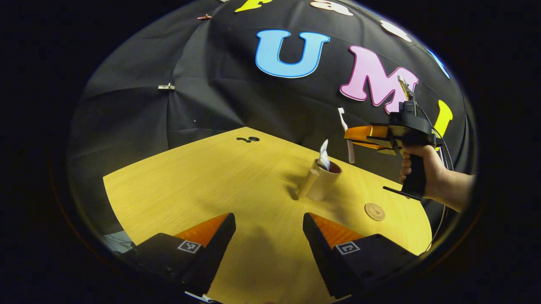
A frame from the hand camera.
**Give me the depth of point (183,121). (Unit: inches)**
25.0 inches

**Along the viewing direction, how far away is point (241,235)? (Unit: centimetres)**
19.0 centimetres

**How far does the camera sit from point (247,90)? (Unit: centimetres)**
61.0 centimetres

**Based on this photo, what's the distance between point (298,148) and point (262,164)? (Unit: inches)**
10.0 inches

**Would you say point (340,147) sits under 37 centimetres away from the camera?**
No

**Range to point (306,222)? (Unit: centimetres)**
12.9 centimetres

